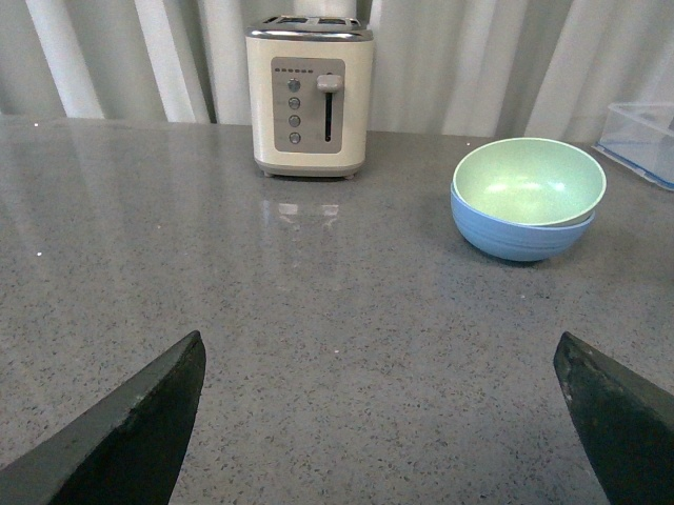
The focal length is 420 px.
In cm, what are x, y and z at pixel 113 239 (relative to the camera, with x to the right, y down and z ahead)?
(-22.6, -2.0, 42.3)

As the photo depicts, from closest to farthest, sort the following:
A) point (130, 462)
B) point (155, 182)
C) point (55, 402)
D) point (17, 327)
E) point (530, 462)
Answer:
point (130, 462), point (530, 462), point (55, 402), point (17, 327), point (155, 182)

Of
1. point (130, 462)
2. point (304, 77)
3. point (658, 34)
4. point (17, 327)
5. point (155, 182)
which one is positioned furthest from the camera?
point (658, 34)

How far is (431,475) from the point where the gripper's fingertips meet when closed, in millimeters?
159

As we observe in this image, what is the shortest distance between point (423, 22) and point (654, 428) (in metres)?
0.746

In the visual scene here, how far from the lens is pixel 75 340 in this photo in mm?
300

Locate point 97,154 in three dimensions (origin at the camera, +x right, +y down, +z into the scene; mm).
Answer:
(-365, -160, 636)

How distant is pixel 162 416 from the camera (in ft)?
0.259

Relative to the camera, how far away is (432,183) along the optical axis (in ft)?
1.879

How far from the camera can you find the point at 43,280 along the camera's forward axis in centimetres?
36.0

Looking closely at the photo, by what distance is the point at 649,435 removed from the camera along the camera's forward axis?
74mm

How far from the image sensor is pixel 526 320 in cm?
33.6

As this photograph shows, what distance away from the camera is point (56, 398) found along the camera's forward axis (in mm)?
257

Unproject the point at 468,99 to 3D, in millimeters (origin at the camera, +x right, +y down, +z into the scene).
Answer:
(231, -280, 736)

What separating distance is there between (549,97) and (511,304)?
1.778ft

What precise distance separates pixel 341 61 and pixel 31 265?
37.4 cm

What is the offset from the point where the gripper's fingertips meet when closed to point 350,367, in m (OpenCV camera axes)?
(0.000, 0.053, 0.185)

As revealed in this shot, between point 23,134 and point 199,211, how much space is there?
1.548ft

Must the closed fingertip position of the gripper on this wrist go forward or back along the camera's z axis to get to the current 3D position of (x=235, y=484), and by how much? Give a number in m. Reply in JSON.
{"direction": "forward", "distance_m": 0.114}

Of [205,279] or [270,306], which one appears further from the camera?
[205,279]

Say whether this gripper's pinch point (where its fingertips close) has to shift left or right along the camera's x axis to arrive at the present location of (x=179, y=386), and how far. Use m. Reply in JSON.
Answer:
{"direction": "left", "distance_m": 0.041}

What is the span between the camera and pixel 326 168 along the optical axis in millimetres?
537

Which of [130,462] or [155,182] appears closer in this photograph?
[130,462]

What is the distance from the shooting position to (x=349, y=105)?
494 millimetres

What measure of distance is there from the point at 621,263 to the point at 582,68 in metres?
0.455

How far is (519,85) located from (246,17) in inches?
19.09

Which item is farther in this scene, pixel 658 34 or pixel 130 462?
pixel 658 34
